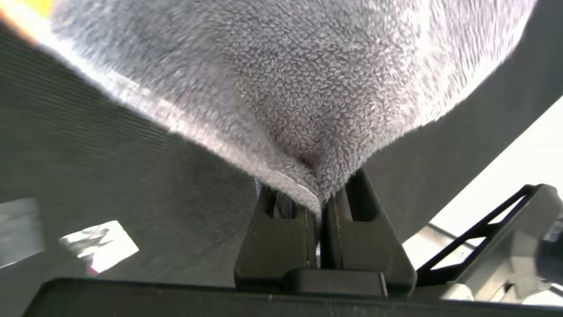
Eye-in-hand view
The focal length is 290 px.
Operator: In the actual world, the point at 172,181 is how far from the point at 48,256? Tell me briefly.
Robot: I'd say 0.062 metres.
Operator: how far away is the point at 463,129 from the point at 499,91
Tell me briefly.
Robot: roughly 0.063 metres
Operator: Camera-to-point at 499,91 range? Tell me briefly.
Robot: Somewhere near 0.285 metres.
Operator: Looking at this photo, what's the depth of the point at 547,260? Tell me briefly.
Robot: The point at 547,260 sits about 0.373 metres away.
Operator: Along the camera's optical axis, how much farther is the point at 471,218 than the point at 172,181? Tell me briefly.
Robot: 0.209 metres.
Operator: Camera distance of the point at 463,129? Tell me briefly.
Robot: 0.271 metres, roughly.
